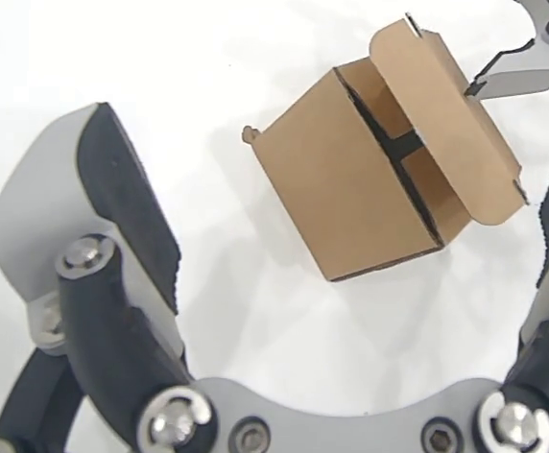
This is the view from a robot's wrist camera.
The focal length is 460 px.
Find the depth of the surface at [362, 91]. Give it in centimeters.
18.8

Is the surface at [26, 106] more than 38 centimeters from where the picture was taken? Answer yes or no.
No.

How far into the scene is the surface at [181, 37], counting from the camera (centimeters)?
23.8

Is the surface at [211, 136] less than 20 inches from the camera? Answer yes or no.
Yes.

